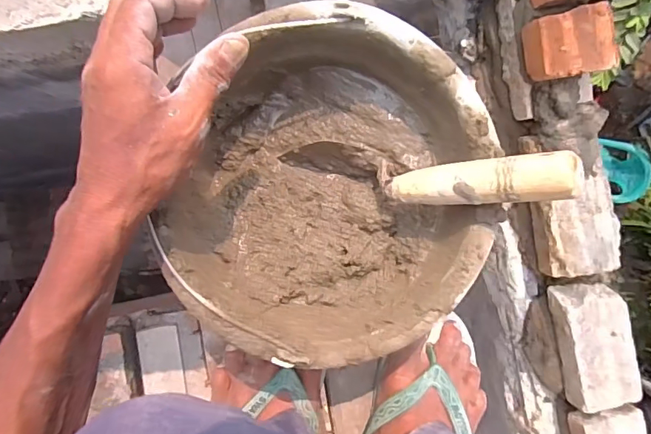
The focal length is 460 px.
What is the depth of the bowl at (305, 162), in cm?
36.8
